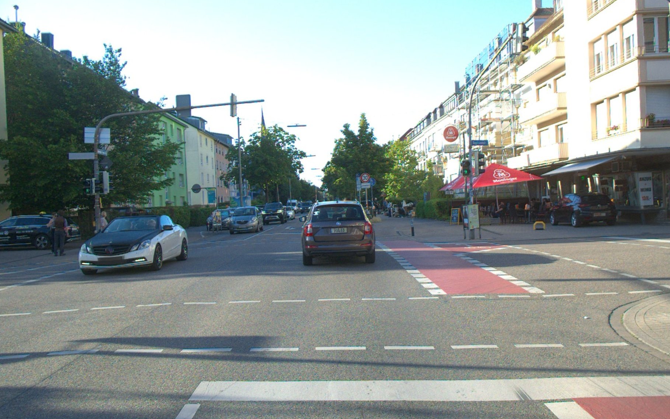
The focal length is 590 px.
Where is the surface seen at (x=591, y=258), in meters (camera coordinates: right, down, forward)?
(5.73, 1.05, 13.16)

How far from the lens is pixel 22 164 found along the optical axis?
3568cm

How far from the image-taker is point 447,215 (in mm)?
36721

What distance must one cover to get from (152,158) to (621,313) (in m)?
30.0

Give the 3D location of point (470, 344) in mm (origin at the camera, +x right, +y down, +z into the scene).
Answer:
(1442, 1373, 6312)

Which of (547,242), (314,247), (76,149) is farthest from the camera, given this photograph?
(76,149)

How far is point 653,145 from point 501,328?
20.4 metres

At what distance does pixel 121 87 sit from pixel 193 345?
29.3m

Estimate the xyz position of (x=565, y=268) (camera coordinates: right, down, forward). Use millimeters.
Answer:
(4652, 1129, 11906)

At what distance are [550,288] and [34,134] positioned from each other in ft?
96.9

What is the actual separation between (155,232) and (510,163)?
90.0ft

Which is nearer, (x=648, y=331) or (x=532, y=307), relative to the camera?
(x=648, y=331)

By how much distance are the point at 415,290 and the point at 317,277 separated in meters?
2.72

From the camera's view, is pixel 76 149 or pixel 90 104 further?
pixel 90 104

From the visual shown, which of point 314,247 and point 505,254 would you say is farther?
point 505,254

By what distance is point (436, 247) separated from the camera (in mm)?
18421

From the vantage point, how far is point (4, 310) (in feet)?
31.6

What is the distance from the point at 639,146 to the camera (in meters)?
23.9

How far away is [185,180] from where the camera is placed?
77.7 meters

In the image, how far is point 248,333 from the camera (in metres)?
6.84

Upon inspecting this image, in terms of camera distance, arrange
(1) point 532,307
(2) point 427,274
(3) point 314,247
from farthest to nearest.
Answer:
(3) point 314,247
(2) point 427,274
(1) point 532,307

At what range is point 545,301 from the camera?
8557mm

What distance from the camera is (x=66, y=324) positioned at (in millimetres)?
8104
